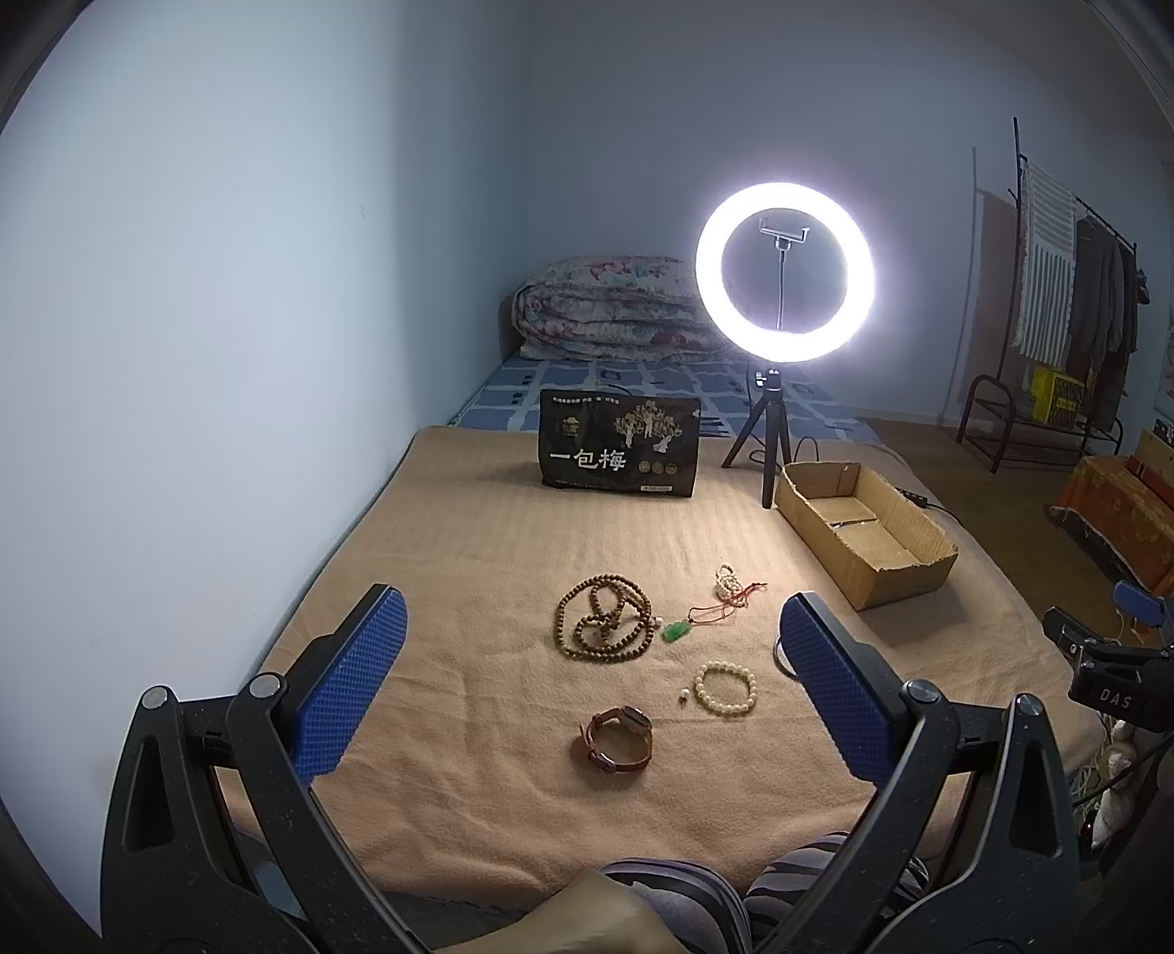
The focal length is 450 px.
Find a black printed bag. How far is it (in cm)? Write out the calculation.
Location: (621, 448)
Opposite edges: (537, 436), (698, 448)
Span in the image = sqrt((698 - 537)^2 + (448 - 436)^2) = 161 px
Physical span ≈ 23.8 cm
Distance from the camera = focal length * physical span / span in the image = 450 * 23.8 / 161 = 66.5 cm
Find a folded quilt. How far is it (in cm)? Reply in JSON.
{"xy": [610, 309], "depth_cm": 134.6}
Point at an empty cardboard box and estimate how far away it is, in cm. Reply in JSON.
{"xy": [866, 529], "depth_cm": 57.7}
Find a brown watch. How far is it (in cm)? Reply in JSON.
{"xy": [618, 738], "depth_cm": 33.0}
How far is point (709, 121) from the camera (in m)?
1.385
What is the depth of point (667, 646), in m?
0.423
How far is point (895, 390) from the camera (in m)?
1.878
